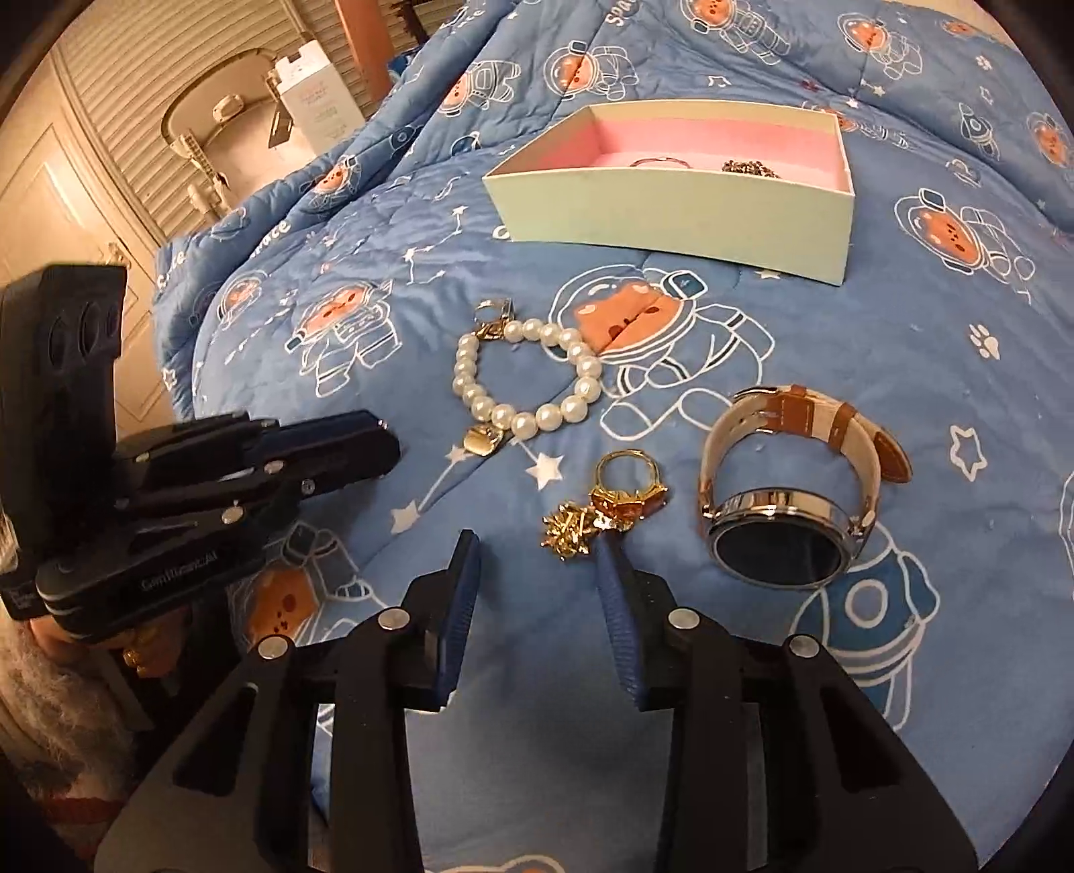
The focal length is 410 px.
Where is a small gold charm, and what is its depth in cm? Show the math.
Pixel: (572, 526)
Edge pixels: (545, 529), (596, 533)
Apparent span = sqrt((596 - 545)^2 + (533 - 529)^2) = 51 px
Actual span: about 1.5 cm
Depth = focal length * actual span / apparent span = 410 * 1.5 / 51 = 12.1 cm
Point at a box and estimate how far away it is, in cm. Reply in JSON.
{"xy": [572, 186], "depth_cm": 18.5}
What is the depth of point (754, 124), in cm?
20.0
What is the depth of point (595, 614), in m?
0.10
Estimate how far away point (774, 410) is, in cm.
11.7
